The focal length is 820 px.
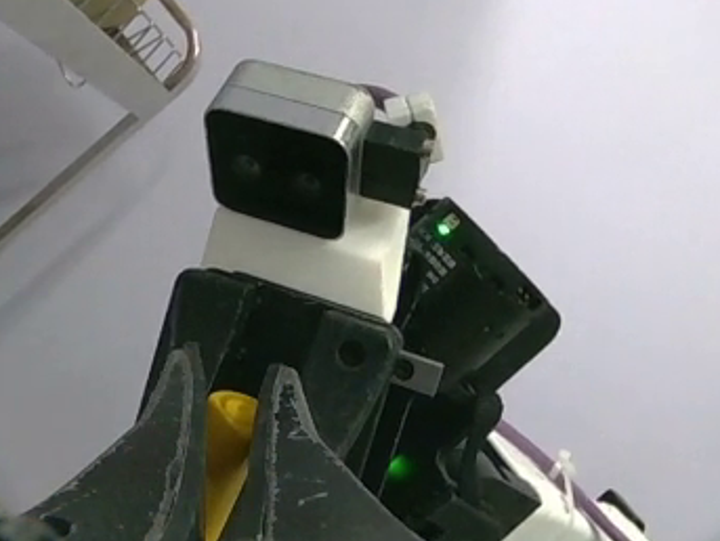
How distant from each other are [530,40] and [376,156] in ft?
2.006

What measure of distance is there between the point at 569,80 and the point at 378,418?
62.1 cm

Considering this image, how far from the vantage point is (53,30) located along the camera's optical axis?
0.435m

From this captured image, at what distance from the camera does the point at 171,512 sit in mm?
80

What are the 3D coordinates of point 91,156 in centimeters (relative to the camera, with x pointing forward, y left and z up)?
(65.8, 22.1, 9.4)

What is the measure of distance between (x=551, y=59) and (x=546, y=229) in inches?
6.23

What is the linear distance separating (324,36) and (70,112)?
262 mm

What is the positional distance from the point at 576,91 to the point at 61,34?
499 millimetres

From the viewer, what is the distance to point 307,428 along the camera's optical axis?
10.8 cm

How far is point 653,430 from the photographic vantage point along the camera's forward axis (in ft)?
2.529

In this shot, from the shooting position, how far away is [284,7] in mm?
793

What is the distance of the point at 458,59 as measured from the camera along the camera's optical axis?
787 mm

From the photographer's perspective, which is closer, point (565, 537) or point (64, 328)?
point (565, 537)

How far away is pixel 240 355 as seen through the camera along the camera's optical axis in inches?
8.62

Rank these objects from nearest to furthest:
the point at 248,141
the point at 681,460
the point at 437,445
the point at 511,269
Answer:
the point at 248,141, the point at 511,269, the point at 437,445, the point at 681,460

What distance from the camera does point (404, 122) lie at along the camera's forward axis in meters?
0.235

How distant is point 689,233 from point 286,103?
0.644 metres

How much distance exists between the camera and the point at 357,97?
21.8cm

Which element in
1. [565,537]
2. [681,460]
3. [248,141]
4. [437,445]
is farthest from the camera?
[681,460]

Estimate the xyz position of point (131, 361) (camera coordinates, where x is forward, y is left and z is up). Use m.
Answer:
(0.788, 0.224, -0.090)

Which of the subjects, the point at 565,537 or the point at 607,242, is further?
the point at 607,242

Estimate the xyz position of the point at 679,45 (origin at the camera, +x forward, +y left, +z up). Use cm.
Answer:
(78.2, -29.0, 20.6)

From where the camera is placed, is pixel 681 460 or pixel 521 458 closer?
pixel 521 458
